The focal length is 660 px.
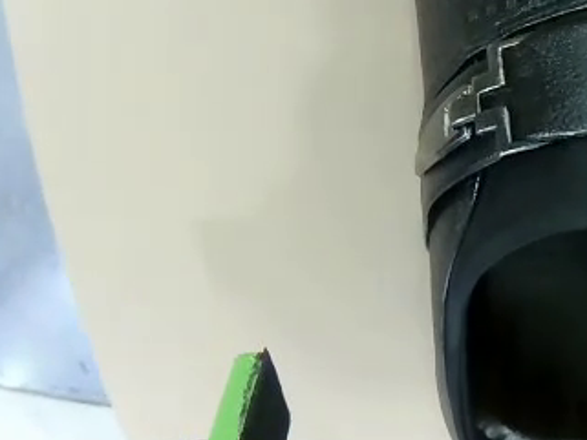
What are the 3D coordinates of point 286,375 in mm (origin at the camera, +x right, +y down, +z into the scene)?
(-4, 63, 265)

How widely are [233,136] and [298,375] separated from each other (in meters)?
0.103

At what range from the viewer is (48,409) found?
176.3cm

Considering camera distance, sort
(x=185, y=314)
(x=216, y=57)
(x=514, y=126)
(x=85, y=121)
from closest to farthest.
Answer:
(x=514, y=126), (x=216, y=57), (x=85, y=121), (x=185, y=314)

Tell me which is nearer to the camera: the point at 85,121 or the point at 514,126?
the point at 514,126

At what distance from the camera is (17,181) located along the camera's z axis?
142.5 cm

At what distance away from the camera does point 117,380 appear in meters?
0.290

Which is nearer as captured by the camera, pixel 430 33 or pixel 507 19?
pixel 507 19

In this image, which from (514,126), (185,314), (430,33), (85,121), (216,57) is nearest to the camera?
(514,126)

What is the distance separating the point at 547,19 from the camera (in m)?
0.113

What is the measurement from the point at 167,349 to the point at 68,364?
1.539m

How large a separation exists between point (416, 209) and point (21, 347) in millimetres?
1713

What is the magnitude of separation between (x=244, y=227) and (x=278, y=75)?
58mm

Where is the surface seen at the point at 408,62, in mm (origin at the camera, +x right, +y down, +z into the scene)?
(35, -48, 197)

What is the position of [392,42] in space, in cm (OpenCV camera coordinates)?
(3.0, -5.4, 19.5)

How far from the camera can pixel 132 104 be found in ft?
0.736

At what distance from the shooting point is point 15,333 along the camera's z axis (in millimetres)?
1675

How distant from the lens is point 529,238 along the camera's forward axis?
11.0cm

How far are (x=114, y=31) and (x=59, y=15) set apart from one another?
0.023 metres

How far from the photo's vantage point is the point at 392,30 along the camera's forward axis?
0.193m

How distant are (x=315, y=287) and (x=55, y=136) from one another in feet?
0.367

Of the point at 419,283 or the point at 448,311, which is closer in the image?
the point at 448,311

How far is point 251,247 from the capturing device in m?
0.240
